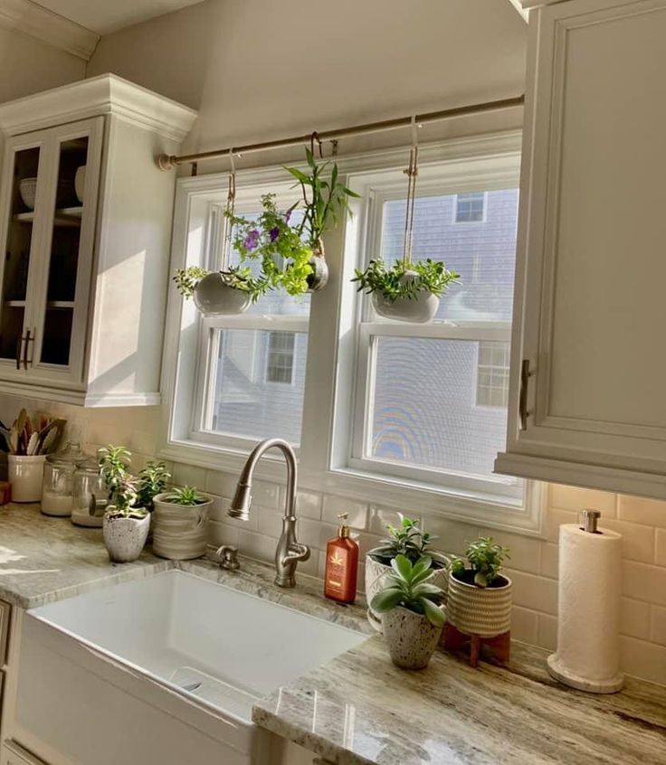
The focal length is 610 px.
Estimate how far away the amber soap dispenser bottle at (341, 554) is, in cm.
165.9
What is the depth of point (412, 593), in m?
1.50
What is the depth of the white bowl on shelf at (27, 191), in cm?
227.9
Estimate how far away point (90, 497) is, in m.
2.15
